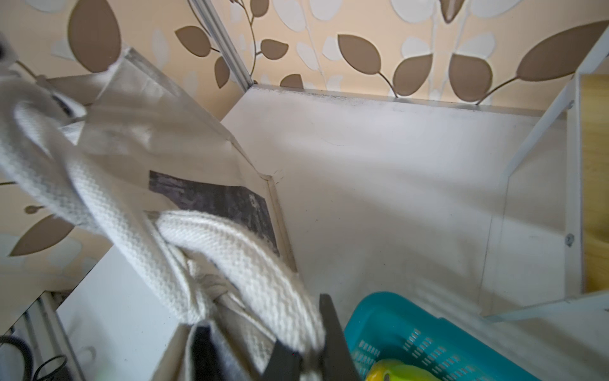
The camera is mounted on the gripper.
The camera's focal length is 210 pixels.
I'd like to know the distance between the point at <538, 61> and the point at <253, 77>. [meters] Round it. 0.70
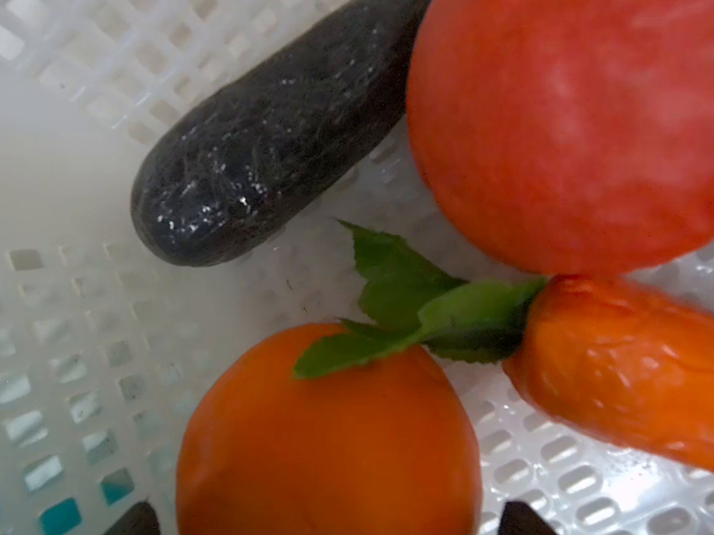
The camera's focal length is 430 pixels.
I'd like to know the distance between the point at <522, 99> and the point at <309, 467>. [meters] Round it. 0.07
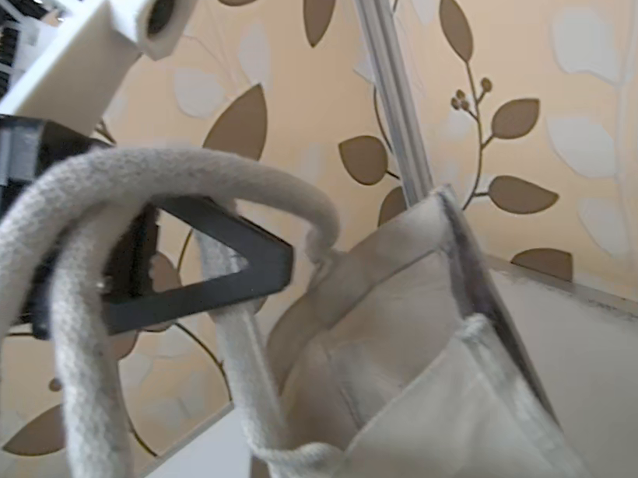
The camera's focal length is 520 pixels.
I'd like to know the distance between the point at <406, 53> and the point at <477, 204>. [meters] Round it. 0.23
